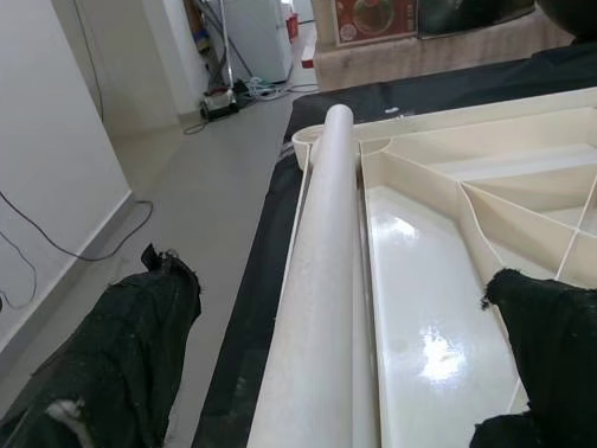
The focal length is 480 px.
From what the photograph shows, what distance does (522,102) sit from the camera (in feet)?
1.54

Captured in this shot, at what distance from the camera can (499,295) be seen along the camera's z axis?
0.331 feet

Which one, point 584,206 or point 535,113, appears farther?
point 535,113

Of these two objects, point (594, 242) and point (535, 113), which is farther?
point (535, 113)

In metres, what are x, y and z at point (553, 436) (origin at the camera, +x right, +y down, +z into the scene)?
(0.043, 0.036, 0.081)

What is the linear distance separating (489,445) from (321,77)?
3.467 ft

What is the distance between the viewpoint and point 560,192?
337 millimetres

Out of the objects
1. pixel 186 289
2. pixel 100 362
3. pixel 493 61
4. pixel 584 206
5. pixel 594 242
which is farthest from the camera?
pixel 493 61

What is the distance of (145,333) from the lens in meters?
0.08

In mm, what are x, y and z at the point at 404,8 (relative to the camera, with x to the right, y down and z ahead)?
(227, -460, 1018)

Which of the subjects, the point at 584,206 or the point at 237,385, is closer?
the point at 237,385

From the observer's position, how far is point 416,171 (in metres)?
0.40

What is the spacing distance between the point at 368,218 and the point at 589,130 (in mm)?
221

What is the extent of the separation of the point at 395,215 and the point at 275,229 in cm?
10.3

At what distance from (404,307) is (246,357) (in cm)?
9.7

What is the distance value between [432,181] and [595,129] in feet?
0.54

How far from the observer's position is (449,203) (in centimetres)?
36.5

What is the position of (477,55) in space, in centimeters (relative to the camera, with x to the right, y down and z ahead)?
(37.8, -35.5, 99.8)

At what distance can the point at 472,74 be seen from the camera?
28.05 inches

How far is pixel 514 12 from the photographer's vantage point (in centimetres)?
101.6

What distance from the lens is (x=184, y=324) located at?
0.10 meters

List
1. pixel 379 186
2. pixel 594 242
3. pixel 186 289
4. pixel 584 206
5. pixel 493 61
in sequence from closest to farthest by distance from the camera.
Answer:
pixel 186 289 → pixel 594 242 → pixel 584 206 → pixel 379 186 → pixel 493 61

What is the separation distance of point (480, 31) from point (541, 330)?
1055mm
